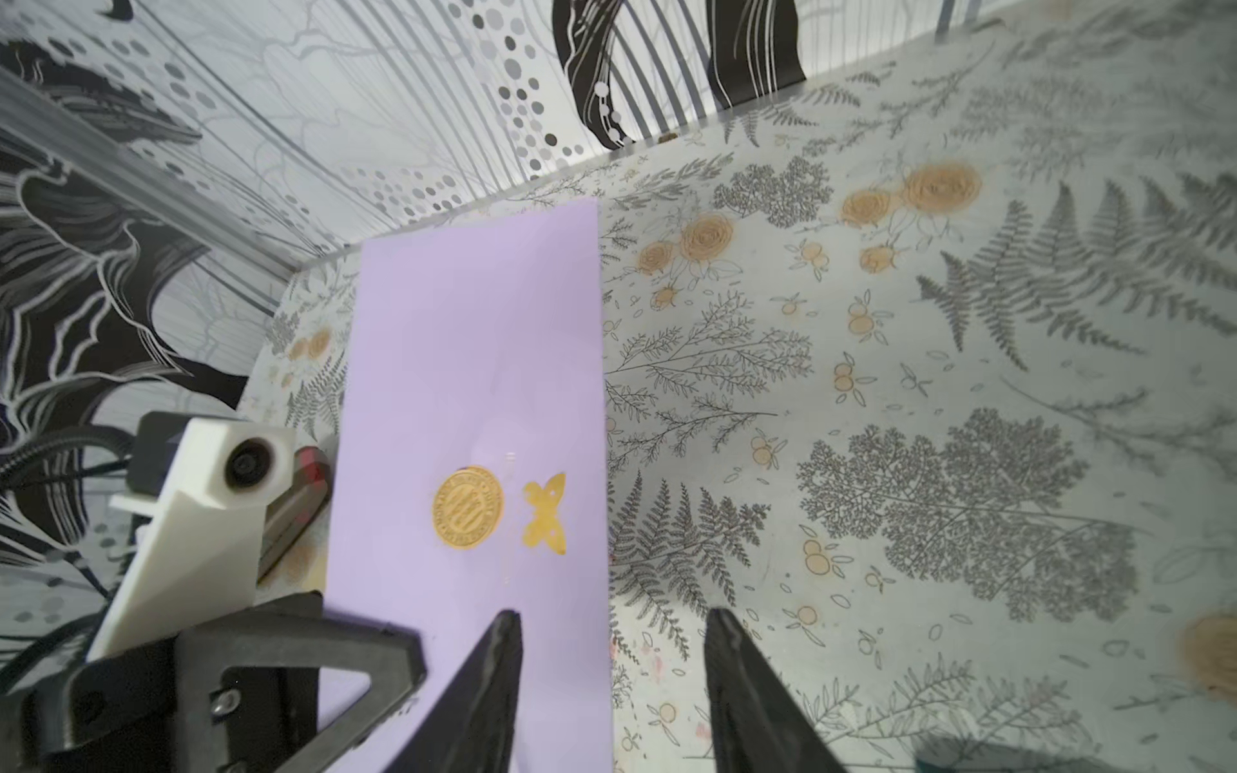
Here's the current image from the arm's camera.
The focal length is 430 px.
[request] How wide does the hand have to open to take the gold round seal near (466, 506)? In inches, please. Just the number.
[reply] 1.1
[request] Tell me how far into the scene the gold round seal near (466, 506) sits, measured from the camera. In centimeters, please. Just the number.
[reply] 15.3
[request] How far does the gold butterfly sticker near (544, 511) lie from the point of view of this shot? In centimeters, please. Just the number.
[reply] 14.5
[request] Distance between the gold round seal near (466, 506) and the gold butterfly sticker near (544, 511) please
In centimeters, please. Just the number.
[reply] 3.0
